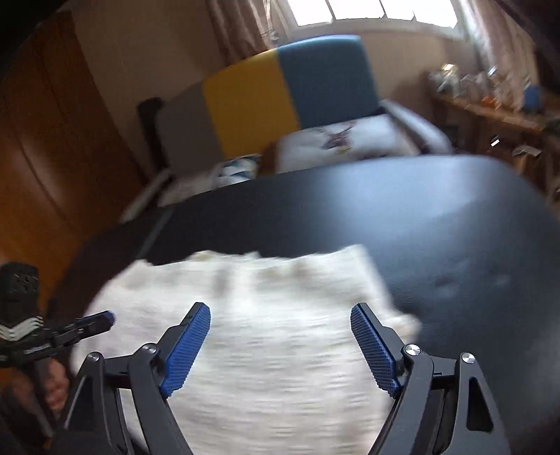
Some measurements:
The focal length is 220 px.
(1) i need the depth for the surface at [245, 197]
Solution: 45.2 centimetres
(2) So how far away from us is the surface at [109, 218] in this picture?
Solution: 116.3 centimetres
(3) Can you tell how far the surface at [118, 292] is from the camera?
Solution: 29.8 centimetres
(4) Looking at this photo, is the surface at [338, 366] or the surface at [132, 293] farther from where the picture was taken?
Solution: The surface at [132, 293]
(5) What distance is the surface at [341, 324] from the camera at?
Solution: 18.7 centimetres
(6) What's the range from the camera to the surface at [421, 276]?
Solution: 20.7 centimetres
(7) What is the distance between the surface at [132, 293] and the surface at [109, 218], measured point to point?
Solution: 130.7 centimetres
